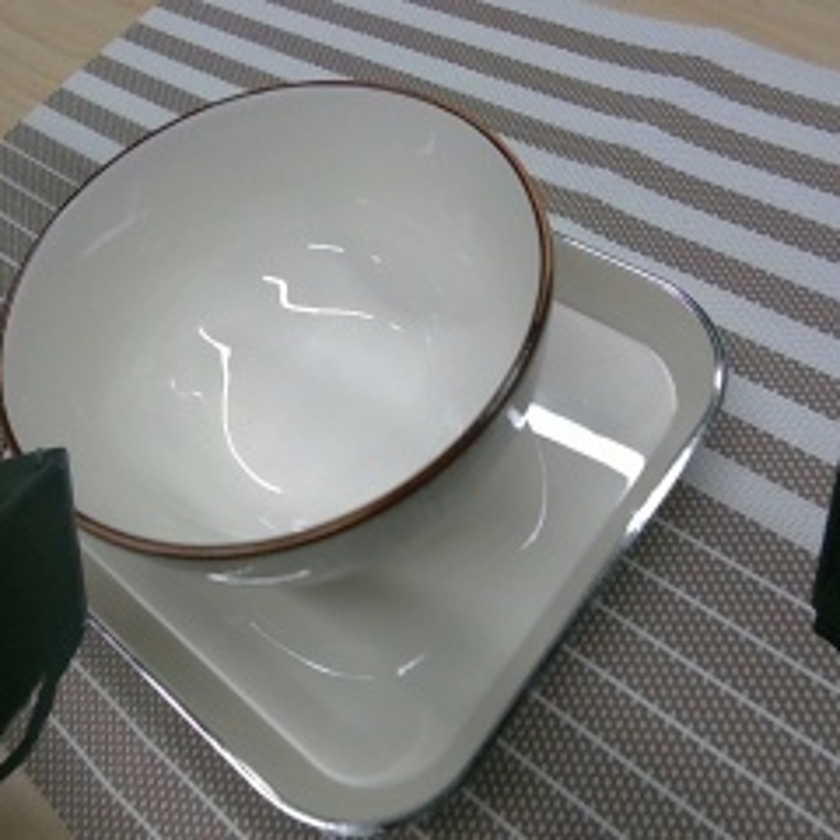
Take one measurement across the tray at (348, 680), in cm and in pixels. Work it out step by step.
Actual span ≈ 15.2 cm
Edge pixels: (187, 716), (723, 379)
Apparent span = √((723 − 187)² + (716 − 379)²) = 633 px
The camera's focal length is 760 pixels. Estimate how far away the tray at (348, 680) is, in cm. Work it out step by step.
Depth = focal length × actual span ÷ apparent span = 760 × 15.2 ÷ 633 = 18.2 cm
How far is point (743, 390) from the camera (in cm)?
19.6
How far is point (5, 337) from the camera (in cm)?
15.9
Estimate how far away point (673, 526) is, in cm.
18.3
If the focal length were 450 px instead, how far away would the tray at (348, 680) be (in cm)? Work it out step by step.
Depth = focal length × actual span ÷ apparent span = 450 × 15.2 ÷ 633 = 10.8 cm
